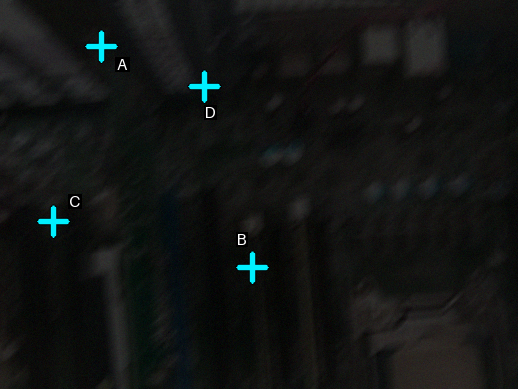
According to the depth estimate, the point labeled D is 7.9 in from the camera.
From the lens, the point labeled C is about 8.2 in away.
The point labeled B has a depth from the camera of 7.9 in.
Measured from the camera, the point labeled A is 5.8 in away.
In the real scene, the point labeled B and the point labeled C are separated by 3.7 in, point to point.
